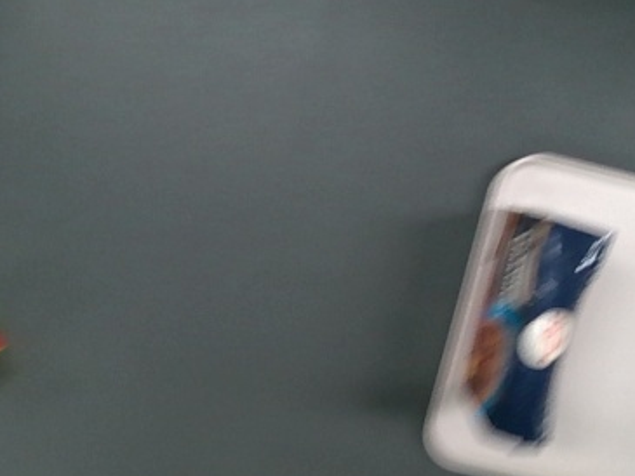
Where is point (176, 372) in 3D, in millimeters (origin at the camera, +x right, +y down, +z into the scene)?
(-105, 101, 498)

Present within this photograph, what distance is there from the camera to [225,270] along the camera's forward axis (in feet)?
1.592

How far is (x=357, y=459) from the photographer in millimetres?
503

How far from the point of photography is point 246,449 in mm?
505

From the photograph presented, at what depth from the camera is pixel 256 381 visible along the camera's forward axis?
0.495 meters

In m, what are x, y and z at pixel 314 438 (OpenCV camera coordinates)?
(-0.003, 0.152, 0.502)

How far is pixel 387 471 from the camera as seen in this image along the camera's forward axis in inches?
19.83

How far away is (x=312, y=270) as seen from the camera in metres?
0.480

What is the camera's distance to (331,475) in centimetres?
50.6

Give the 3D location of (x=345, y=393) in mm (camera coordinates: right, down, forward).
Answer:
(21, 116, 494)

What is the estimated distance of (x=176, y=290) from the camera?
1.608ft

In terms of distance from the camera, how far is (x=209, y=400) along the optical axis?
500mm
